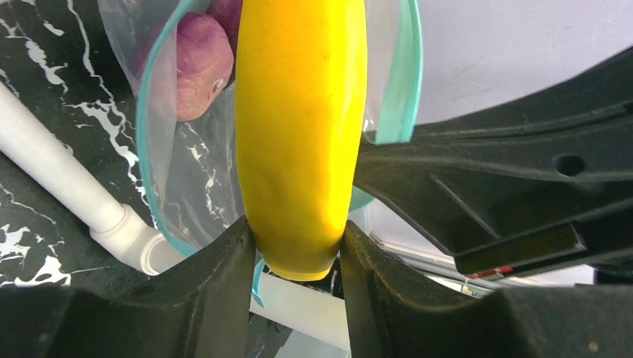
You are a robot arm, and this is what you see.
> Estimate the distance between the camera and the point at <535, 170>. In cm, please. No need to be exact. Tell me briefly.
12 cm from the camera.
> Estimate the distance between the camera and the point at <394, 247>. In cm, please. No need to be exact. Answer in a sentence.
Its depth is about 87 cm.
> Check: the point at <547, 191> nearer than 26 cm to camera? True or false?
True
> Distance from camera: which is greater, the point at <307, 168> or the point at <202, 109>? Answer in a sentence.
The point at <202, 109> sits farther back.
> What's the range from the camera to the point at <75, 136>? In cm, please. No need to be exact. Tell me briefly.
About 24 cm.
> What's the z-distance of the point at <391, 270> from the camera? In cm, please. No need to be exact. Tell me briefly.
Roughly 9 cm.
